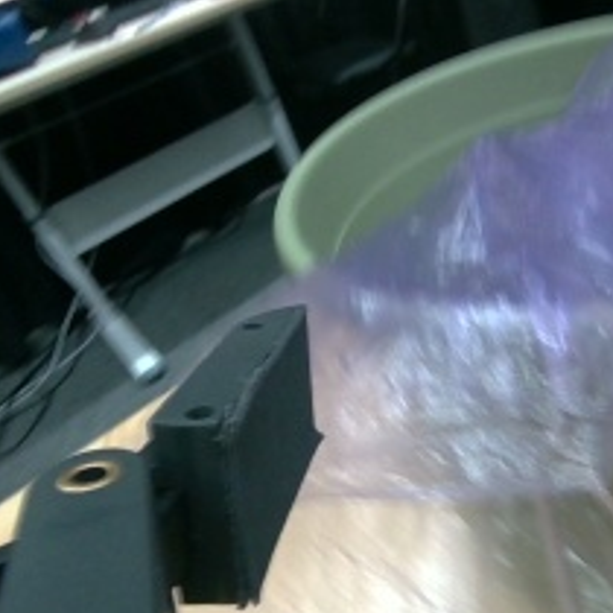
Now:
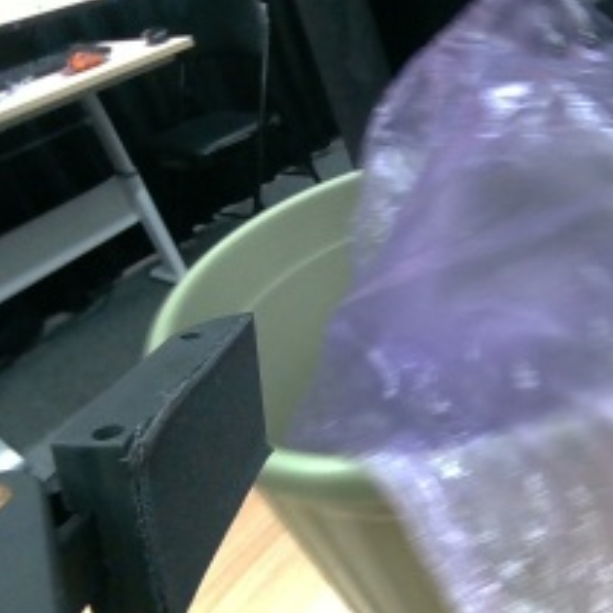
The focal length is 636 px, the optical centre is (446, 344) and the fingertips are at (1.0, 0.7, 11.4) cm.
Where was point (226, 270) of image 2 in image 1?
[342, 161]
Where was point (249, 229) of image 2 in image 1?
[367, 116]
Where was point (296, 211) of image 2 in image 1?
[417, 99]
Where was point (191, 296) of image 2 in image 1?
[306, 188]
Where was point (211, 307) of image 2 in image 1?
[328, 202]
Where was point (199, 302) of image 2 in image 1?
[316, 195]
